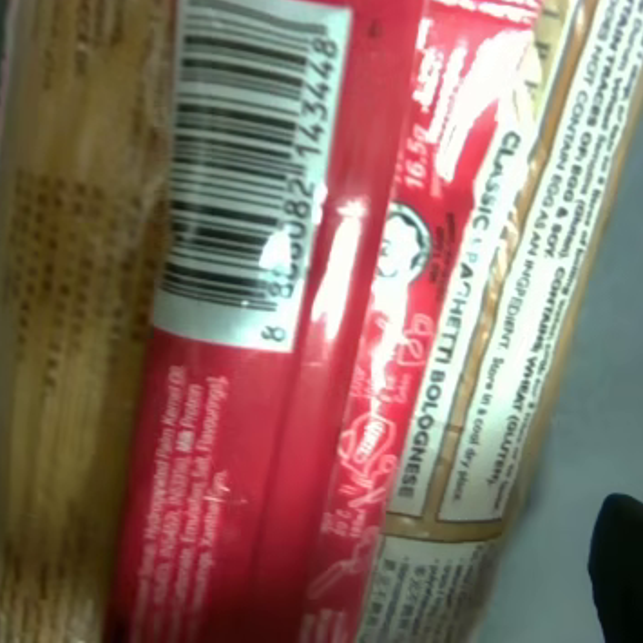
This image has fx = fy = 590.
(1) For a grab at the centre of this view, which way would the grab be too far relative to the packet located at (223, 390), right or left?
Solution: right
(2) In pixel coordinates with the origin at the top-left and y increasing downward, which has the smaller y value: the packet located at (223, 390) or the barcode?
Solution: the barcode
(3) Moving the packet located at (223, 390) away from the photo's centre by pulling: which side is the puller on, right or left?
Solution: left
